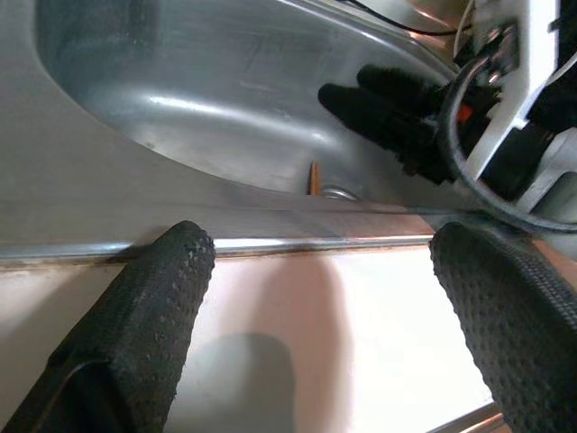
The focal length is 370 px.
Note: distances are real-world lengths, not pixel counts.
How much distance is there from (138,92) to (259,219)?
1.216 ft

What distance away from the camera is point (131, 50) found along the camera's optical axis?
39.1cm

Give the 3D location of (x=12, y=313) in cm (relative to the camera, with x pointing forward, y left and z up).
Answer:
(8.2, 6.2, -2.1)

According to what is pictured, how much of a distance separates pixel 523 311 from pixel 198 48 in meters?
0.452

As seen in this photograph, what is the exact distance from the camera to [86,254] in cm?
9.3

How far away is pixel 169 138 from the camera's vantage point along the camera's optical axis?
44.2 centimetres

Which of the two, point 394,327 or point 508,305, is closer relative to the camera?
point 508,305

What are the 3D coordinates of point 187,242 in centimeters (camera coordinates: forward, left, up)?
(8.6, 2.4, -0.6)

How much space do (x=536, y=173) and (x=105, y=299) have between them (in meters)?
0.193

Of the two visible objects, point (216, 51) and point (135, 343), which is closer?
point (135, 343)

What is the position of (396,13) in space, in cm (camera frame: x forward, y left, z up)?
(58.1, -17.0, 33.0)

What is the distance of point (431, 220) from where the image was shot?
0.550 ft

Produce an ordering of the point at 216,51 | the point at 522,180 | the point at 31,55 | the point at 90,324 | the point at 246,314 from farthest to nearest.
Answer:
the point at 216,51
the point at 522,180
the point at 31,55
the point at 246,314
the point at 90,324

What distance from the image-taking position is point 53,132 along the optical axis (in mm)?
113

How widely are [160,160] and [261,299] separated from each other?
0.199 ft

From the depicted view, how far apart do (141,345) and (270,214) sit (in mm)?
76

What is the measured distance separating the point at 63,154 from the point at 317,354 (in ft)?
0.319

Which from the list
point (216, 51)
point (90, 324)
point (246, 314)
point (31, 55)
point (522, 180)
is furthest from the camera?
point (216, 51)

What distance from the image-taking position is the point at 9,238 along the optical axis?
89 mm

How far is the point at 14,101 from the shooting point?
11.6 centimetres

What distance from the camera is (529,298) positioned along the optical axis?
0.067 meters

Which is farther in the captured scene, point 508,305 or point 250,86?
point 250,86

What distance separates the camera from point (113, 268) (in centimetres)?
9.6
